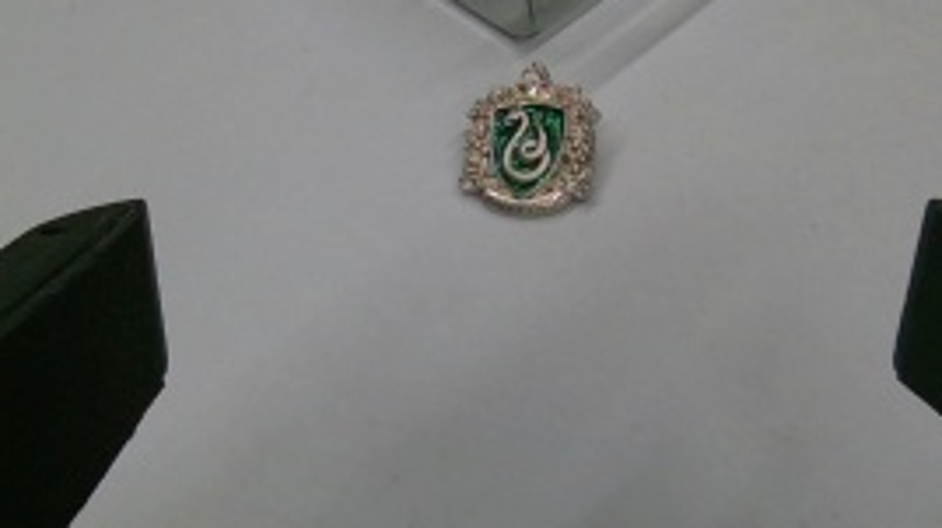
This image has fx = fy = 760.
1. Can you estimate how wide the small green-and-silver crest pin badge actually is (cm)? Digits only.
3.2
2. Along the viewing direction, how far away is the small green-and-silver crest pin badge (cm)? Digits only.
19.1
